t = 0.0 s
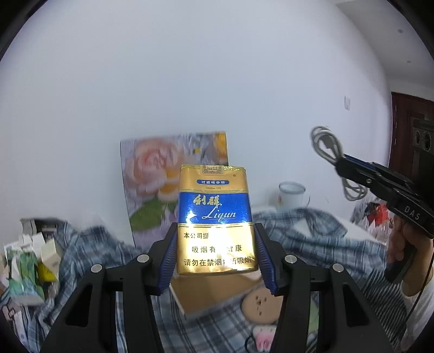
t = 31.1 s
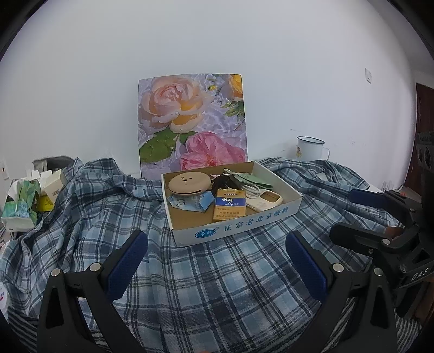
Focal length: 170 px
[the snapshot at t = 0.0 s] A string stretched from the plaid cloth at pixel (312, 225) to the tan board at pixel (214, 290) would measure 0.375 m.
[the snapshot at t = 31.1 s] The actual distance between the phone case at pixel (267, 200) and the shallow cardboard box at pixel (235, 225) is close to 0.107 m.
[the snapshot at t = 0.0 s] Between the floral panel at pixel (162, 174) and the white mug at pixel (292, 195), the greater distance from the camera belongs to the white mug.
